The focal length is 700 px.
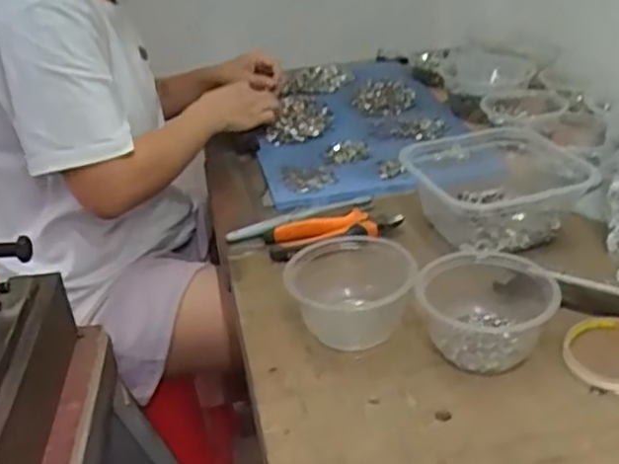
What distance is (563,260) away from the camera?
0.725 m

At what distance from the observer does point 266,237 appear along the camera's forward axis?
2.554 ft

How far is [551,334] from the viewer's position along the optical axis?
60.0 centimetres

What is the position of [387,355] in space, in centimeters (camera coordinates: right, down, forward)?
(6.8, 10.7, 60.6)

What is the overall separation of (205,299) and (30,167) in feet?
0.879

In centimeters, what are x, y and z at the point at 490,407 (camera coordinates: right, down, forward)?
(14.1, 13.7, 54.5)

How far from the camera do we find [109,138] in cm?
82.2

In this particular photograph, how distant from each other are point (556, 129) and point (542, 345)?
43.8 centimetres

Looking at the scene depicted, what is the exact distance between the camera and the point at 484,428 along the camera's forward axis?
52.7cm

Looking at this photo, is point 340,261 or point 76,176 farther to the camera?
point 76,176

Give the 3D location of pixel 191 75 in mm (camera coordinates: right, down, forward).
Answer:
(-191, -252, 1136)

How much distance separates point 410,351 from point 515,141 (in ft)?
1.158

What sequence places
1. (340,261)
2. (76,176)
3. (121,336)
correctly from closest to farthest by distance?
(340,261)
(76,176)
(121,336)

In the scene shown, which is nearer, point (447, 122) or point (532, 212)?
point (532, 212)

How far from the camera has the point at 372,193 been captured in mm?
863

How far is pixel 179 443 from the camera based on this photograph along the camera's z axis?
1116 millimetres

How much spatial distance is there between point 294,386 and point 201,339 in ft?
1.153

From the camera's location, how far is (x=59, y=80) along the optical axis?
2.697ft

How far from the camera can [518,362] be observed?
580 mm

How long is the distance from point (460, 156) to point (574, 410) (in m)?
0.384

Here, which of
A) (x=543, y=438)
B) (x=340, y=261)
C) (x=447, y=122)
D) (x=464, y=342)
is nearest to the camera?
(x=543, y=438)

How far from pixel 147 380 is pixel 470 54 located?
0.760 m
